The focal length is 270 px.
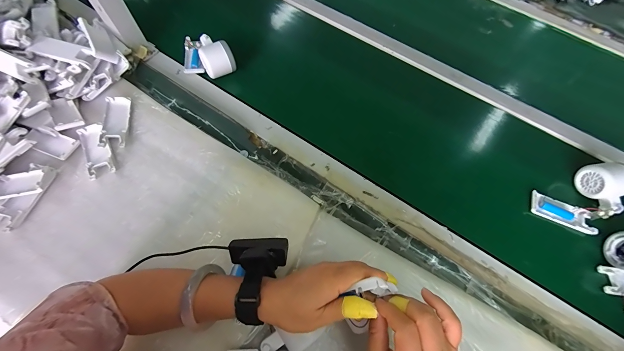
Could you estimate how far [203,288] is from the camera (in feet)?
0.98

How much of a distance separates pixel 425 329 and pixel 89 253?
0.44m

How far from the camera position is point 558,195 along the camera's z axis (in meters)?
0.50

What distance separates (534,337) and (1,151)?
2.618 ft

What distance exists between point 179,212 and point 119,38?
0.37 meters

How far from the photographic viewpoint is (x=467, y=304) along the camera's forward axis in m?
0.38

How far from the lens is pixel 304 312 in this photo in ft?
0.88

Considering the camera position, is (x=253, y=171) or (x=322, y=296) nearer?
(x=322, y=296)

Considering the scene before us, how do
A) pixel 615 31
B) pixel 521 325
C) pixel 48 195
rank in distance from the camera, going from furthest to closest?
pixel 615 31
pixel 48 195
pixel 521 325

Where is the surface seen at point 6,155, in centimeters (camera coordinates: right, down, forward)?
(-45.1, -3.0, 39.6)

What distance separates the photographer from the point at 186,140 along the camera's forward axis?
468 millimetres

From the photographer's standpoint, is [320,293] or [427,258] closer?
[320,293]

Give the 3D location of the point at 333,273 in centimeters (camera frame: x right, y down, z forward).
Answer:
(2.2, 10.1, 27.6)

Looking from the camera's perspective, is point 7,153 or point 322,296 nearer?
point 322,296

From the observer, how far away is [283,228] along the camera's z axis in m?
0.41

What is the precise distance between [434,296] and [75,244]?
0.48 m

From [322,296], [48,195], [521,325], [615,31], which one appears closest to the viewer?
[322,296]

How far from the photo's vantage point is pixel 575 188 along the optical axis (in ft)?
1.58

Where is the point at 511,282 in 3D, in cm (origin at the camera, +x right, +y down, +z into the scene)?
(29.9, 16.1, 40.2)

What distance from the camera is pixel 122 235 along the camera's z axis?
0.39m

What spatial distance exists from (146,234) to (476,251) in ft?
1.65

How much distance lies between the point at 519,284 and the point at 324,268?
328 mm

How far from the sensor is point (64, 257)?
0.37m
